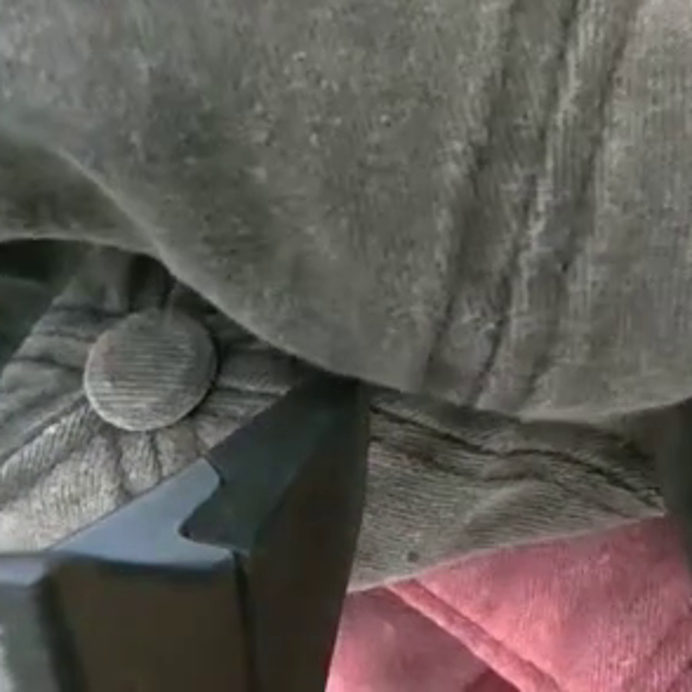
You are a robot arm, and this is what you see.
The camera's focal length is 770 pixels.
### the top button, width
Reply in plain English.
Measured across, the top button comes to 1.9 centimetres.

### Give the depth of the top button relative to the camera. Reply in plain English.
In camera coordinates, the top button has a depth of 10.3 centimetres.

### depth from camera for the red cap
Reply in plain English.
Judging by eye, the red cap is 11.0 centimetres from the camera.

